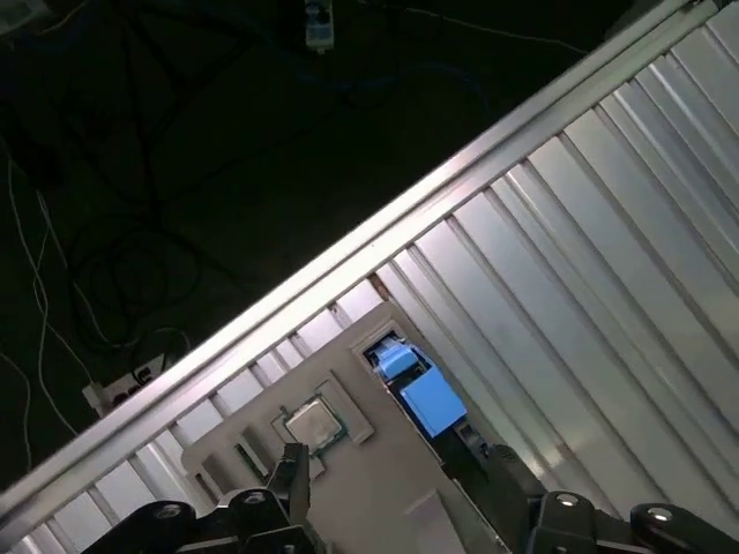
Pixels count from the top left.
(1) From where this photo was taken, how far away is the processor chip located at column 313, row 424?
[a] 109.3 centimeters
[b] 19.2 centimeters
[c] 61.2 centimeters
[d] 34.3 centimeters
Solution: [d]
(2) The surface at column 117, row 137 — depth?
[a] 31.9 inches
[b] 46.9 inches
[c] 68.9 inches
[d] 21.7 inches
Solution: [b]
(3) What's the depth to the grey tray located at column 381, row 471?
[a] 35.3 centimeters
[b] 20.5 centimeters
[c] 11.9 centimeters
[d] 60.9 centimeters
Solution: [a]
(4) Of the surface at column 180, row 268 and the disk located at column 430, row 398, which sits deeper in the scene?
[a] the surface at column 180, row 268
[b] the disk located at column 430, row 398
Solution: [a]
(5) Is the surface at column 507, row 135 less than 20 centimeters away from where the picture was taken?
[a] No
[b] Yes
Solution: [a]
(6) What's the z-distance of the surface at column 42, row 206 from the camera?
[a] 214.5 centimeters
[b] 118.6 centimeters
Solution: [b]
